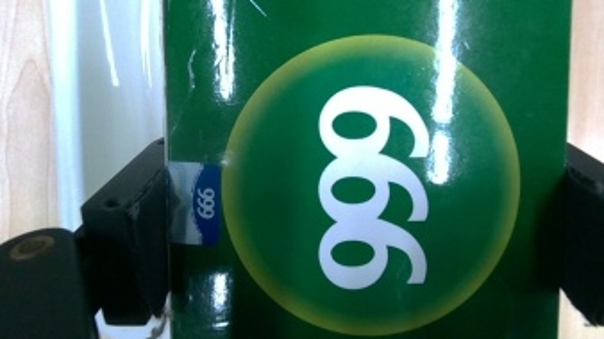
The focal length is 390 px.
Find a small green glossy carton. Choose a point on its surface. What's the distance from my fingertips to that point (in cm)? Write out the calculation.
Where the fingertips would meet: pixel (353, 152), depth ~ 11.2 cm
Small green glossy carton: pixel (367, 63), depth ~ 7.3 cm
Ahead = object depth - fingertip depth = 7.3 - 11.2 = -3.9 cm
Right of the fingertips ~ -0.1 cm
Down from the fingertips ~ -1.9 cm
Total distance = sqrt(ahead**2 + right**2 + down**2) = sqrt((-3.9)**2 + (-0.1)**2 + (-1.9)**2) = 4.3 cm
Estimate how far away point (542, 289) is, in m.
0.078
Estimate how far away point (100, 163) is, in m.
0.236
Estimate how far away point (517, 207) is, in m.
0.076
